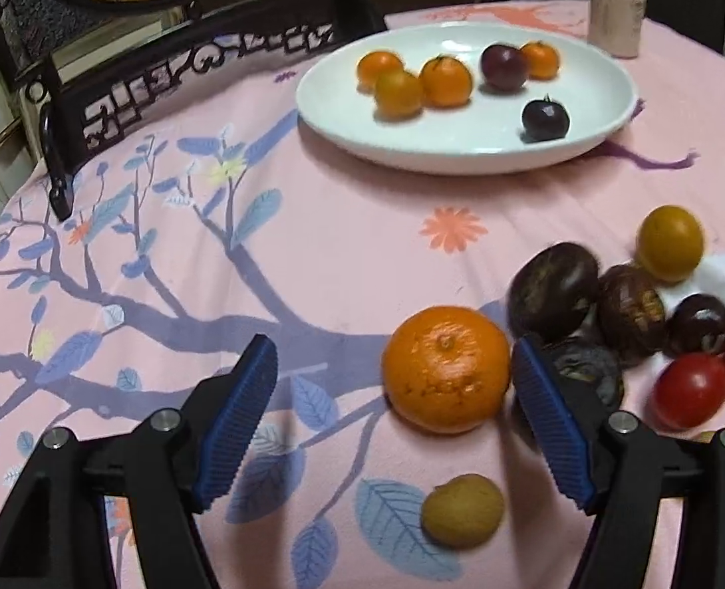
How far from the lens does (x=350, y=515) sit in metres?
0.13

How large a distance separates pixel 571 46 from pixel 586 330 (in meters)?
0.29

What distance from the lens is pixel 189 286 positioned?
0.689ft

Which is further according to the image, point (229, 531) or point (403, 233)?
point (403, 233)

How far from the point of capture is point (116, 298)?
21.5cm

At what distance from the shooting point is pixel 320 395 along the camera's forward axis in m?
0.16

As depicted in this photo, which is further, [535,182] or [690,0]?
[690,0]

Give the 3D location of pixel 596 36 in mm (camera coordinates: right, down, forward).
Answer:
(259, -278, 329)

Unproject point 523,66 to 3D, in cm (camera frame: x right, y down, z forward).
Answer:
(12.1, -16.9, 25.5)

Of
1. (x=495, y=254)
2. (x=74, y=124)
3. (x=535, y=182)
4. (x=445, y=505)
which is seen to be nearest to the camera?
(x=445, y=505)

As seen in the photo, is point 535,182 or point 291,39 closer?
point 535,182

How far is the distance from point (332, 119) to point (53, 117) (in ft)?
0.93

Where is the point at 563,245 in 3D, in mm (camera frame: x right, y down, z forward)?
(80, -18, 149)

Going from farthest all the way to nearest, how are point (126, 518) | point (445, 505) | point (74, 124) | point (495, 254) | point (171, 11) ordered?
point (171, 11) → point (74, 124) → point (495, 254) → point (126, 518) → point (445, 505)

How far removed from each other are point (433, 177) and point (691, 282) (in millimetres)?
159

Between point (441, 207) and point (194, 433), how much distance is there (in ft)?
0.58

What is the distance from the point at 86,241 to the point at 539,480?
12.58 inches

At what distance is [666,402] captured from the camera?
113 mm

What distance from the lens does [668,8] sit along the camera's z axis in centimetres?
98.0

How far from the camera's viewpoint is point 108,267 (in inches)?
9.22

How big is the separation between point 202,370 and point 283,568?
94mm

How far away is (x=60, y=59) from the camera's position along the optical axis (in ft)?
2.81

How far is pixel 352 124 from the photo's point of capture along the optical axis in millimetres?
277
